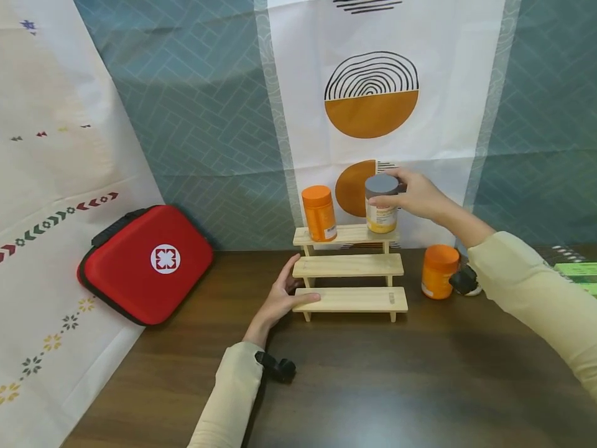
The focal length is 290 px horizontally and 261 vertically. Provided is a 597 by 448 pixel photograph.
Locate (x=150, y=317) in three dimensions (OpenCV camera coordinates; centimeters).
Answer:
(-27.6, 19.5, 55.6)

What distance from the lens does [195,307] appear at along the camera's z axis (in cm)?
62.9

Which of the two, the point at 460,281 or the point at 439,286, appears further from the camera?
the point at 439,286

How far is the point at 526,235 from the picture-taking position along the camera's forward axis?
0.59 m

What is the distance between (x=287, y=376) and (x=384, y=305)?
201mm

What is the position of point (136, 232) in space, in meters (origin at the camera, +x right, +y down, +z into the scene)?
(-0.311, 0.018, 0.572)

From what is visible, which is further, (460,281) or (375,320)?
(375,320)

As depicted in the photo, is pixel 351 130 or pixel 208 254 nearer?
pixel 351 130

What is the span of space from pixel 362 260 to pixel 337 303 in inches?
3.84

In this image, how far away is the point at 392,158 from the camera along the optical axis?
544mm

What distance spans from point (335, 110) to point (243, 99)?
0.15 m

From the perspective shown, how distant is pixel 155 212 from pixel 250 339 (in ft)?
1.15

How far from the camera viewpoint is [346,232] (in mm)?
562

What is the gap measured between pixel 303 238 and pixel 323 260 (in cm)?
6.4

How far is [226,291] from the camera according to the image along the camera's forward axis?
65.7 centimetres

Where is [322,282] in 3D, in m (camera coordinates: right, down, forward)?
(0.050, 0.136, 0.611)

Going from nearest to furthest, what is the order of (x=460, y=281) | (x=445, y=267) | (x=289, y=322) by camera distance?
(x=460, y=281) < (x=445, y=267) < (x=289, y=322)

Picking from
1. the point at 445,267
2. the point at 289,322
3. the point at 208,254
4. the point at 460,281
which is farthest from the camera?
the point at 208,254

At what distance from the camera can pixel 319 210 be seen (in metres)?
0.51

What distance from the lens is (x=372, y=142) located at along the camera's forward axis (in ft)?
1.73

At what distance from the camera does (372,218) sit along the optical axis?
493 mm

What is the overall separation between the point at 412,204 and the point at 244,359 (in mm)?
349

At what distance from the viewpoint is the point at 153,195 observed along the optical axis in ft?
2.12
